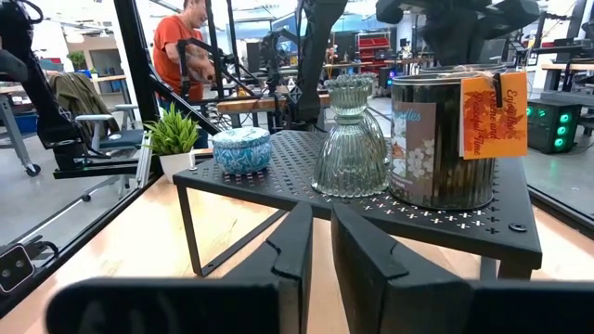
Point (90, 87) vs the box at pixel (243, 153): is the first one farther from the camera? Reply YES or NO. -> YES
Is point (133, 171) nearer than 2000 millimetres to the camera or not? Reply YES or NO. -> YES
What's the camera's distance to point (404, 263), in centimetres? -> It's 6.4 centimetres away.
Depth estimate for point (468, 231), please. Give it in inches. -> Close to 7.5 inches.
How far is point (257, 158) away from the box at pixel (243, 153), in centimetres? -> Close to 1.6 centimetres.
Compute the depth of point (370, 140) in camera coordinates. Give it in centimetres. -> About 24.4 centimetres from the camera.
